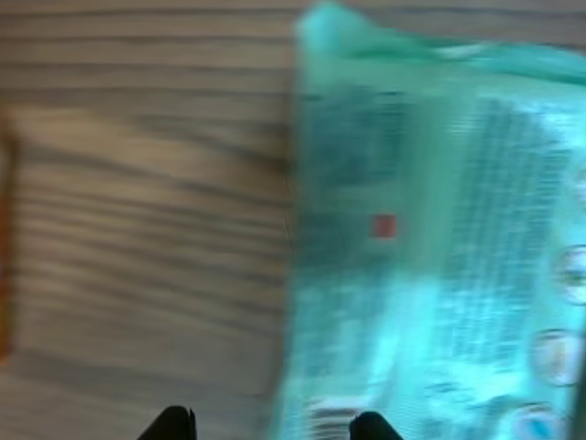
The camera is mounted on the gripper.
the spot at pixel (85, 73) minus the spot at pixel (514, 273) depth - 3.6 cm
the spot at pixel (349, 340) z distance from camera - 13.4 cm
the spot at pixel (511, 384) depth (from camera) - 12.7 cm
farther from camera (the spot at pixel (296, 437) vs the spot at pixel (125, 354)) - the spot at pixel (125, 354)
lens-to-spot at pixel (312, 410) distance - 13.9 cm
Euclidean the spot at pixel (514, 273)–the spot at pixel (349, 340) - 4.0 cm
